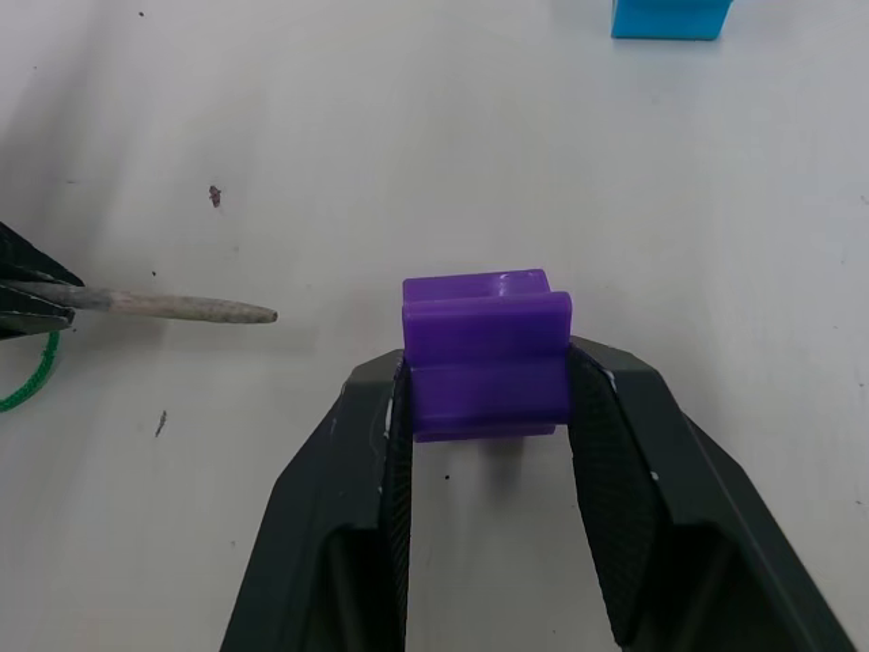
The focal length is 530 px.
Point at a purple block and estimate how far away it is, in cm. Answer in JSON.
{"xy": [486, 336], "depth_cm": 8.9}
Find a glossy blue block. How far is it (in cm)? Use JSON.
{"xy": [638, 19], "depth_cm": 14.0}
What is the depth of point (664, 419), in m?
0.068
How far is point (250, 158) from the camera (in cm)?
14.4
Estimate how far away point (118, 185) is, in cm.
14.5
